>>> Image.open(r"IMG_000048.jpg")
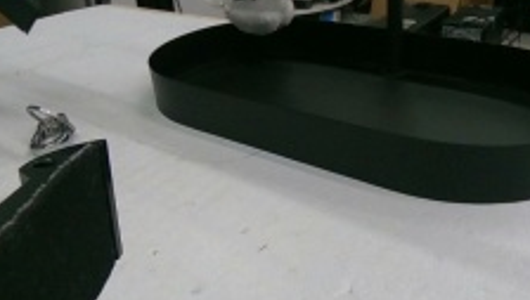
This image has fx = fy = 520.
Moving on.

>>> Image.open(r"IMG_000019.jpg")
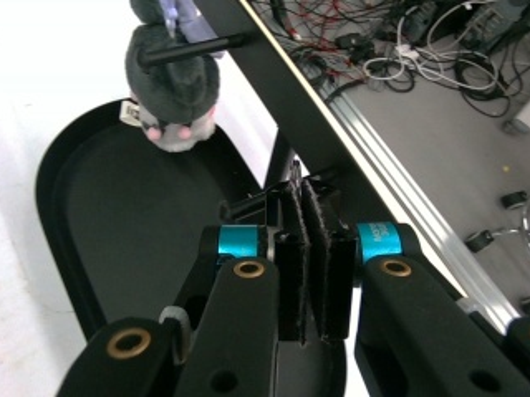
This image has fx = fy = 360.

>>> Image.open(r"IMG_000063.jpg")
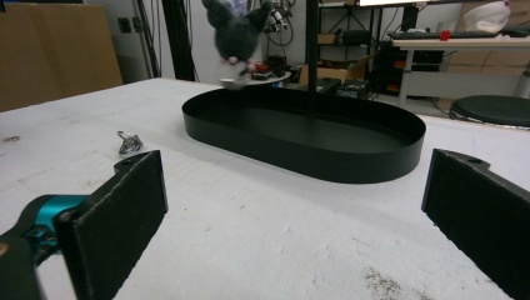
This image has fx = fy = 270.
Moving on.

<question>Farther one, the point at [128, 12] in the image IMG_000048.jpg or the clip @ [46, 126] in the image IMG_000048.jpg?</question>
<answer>the point at [128, 12] in the image IMG_000048.jpg</answer>
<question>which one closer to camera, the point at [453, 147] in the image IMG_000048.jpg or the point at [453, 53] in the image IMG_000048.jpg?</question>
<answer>the point at [453, 147] in the image IMG_000048.jpg</answer>
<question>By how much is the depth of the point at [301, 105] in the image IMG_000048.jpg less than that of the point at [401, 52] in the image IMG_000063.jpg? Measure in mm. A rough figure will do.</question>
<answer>2055 millimetres</answer>
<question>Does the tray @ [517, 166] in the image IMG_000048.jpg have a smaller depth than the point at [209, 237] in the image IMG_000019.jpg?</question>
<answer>no</answer>
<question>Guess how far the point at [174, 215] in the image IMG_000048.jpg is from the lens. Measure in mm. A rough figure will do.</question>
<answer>around 236 millimetres</answer>
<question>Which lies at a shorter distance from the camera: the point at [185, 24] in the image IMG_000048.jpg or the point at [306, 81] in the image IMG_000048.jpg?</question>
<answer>the point at [306, 81] in the image IMG_000048.jpg</answer>
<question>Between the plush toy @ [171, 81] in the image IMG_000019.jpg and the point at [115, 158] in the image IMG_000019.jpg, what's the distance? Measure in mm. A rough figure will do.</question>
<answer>around 142 millimetres</answer>
